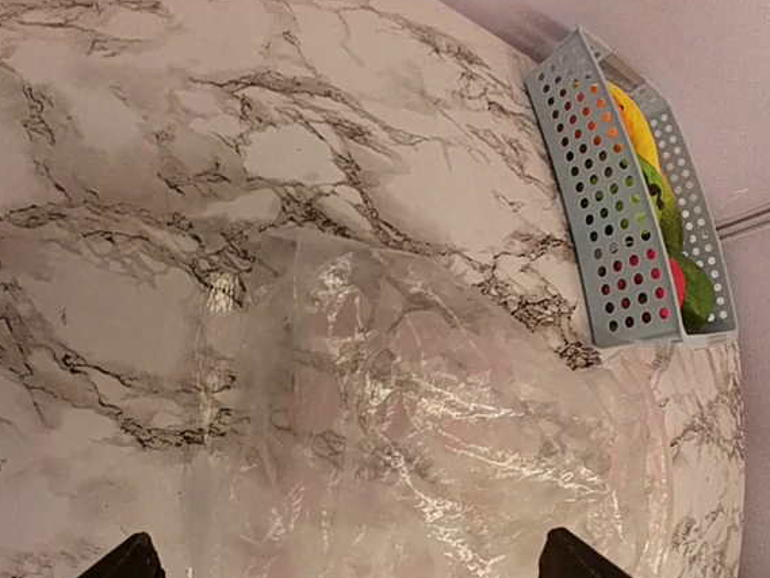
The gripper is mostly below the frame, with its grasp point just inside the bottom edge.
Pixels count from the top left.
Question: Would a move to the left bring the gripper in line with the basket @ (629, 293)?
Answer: no

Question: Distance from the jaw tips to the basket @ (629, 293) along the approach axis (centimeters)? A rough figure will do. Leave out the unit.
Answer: 22

